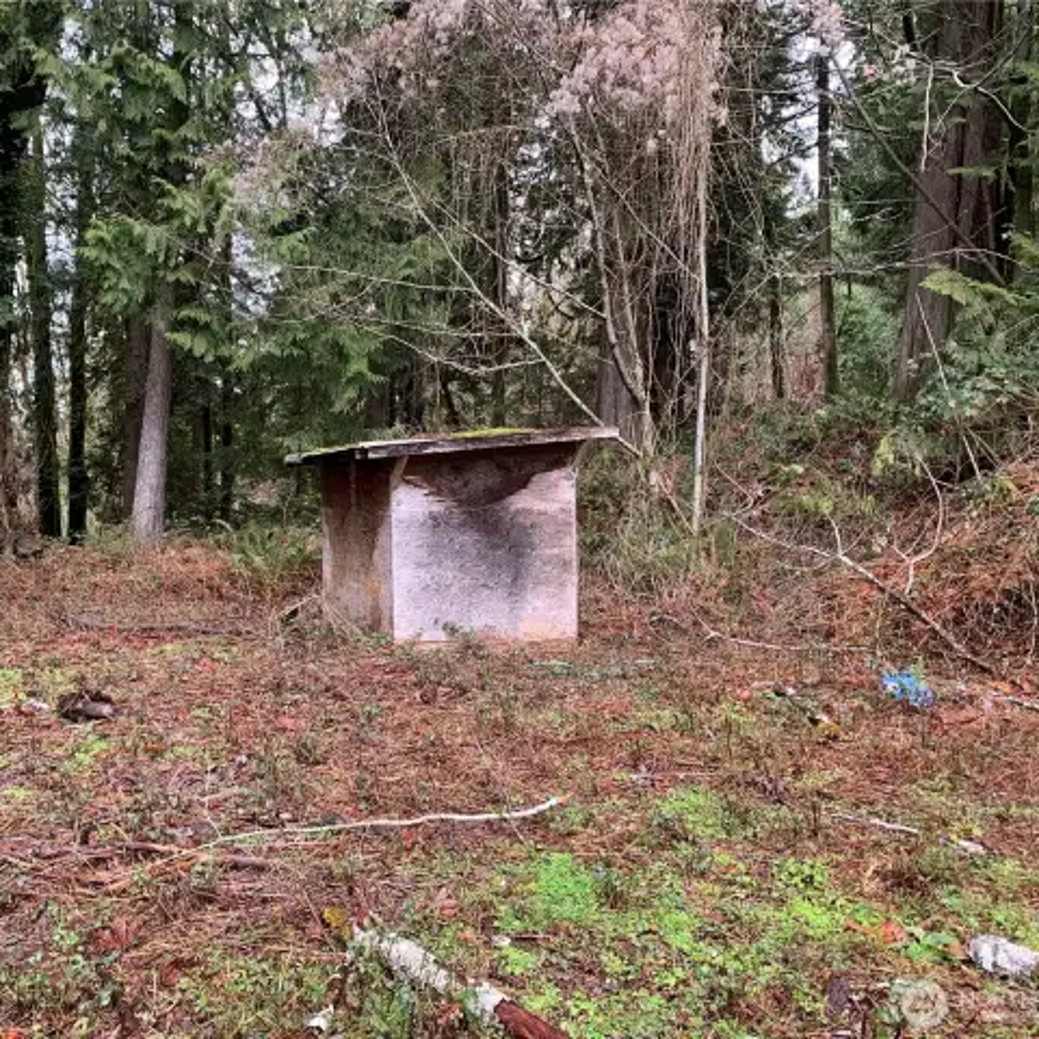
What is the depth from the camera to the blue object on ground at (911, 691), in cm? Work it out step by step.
Edge pixels: (882, 677), (935, 698)
Actual span parallel to the image plane ~ 29.8 cm
Span in pixels = sqrt((935 - 882)**2 + (698 - 677)**2) = 57 px
Focal length ~ 880 px
Distance = focal length * actual span / span in pixels = 880 * 29.8 / 57 = 460.1 cm
